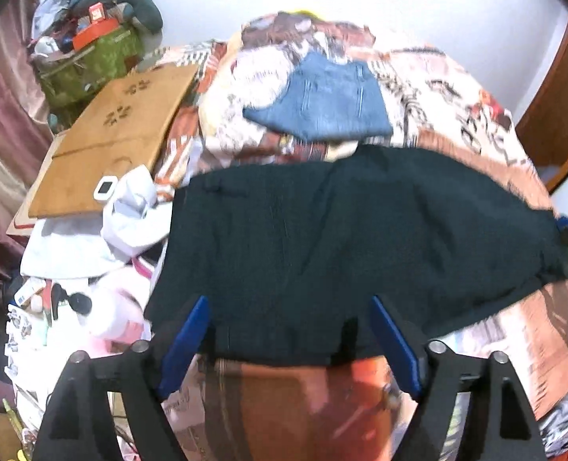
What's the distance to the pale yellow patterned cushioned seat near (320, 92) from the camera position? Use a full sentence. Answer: I can't find the pale yellow patterned cushioned seat in this picture.
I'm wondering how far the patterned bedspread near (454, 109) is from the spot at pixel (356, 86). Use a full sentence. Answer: The distance from the spot at pixel (356, 86) to the patterned bedspread near (454, 109) is 21.4 cm.
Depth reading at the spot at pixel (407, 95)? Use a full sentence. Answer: Looking through the camera, the spot at pixel (407, 95) is about 37.4 cm away.
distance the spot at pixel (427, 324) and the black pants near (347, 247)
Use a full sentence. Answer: The real-world distance between the spot at pixel (427, 324) and the black pants near (347, 247) is approximately 9.3 cm.
